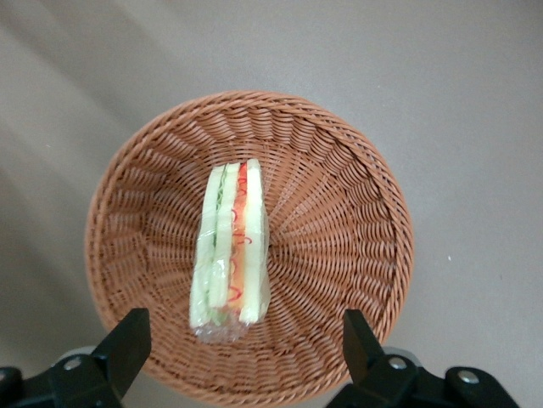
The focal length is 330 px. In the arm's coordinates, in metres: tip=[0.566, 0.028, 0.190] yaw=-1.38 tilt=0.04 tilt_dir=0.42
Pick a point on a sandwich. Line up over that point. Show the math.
Sandwich: pixel (229, 245)
Where the gripper would land: (257, 266)
Error right in the picture: about -0.021 m
Error up in the picture: about 0.014 m
Picture right, in the arm's axes = (cos(yaw), sin(yaw)) = (cos(-1.38), sin(-1.38)) = (0.190, -0.982)
Picture up, in the arm's axes = (-sin(yaw), cos(yaw)) = (0.982, 0.190)
Move = error right * picture right + error up * picture up = -0.021 * (0.190, -0.982) + 0.014 * (0.982, 0.190) = (0.010, 0.023) m
Goal = tip + move = (0.566, 0.028) + (0.010, 0.023) = (0.576, 0.051) m
Distance to move = sqrt(0.010^2 + 0.023^2) = 0.025 m
Lined up before the move (within 0.02 m)? 0.025 >= 0.02, so no
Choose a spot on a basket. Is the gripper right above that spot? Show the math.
Basket: pixel (357, 213)
Where the gripper would land: (257, 266)
Error right in the picture: about 0.096 m
Error up in the picture: about 0.024 m
Picture right, in the arm's axes = (cos(yaw), sin(yaw)) = (cos(-1.38), sin(-1.38)) = (0.190, -0.982)
Picture up, in the arm's axes = (-sin(yaw), cos(yaw)) = (0.982, 0.190)
Move = error right * picture right + error up * picture up = 0.096 * (0.190, -0.982) + 0.024 * (0.982, 0.190) = (0.042, -0.090) m
Goal = tip + move = (0.566, 0.028) + (0.042, -0.090) = (0.608, -0.062) m
Distance to move = sqrt(0.042^2 + (-0.090)^2) = 0.099 m
Lined up (within 0.02 m)? 0.099 >= 0.02, so no
